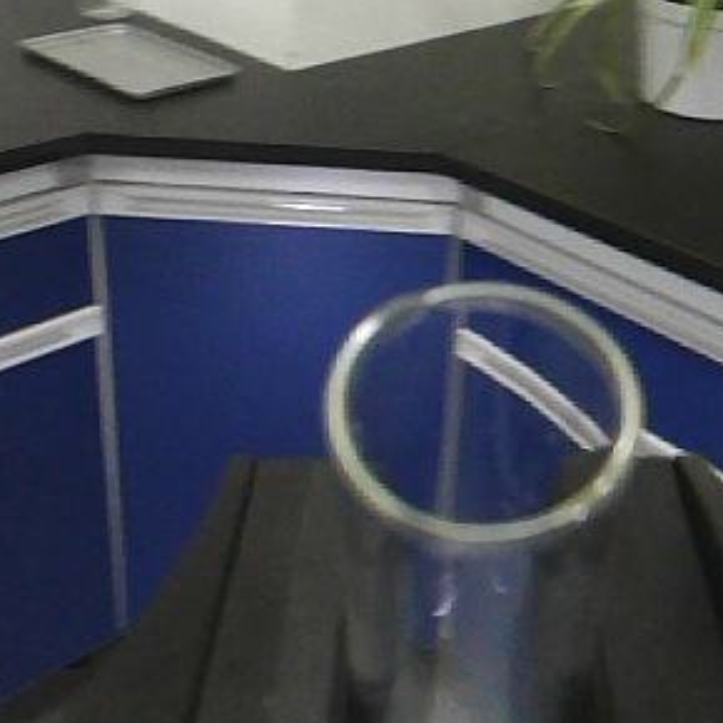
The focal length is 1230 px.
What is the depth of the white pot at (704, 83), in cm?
138.0
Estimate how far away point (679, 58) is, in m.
1.34
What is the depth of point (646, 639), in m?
0.09
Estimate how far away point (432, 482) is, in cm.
9.9
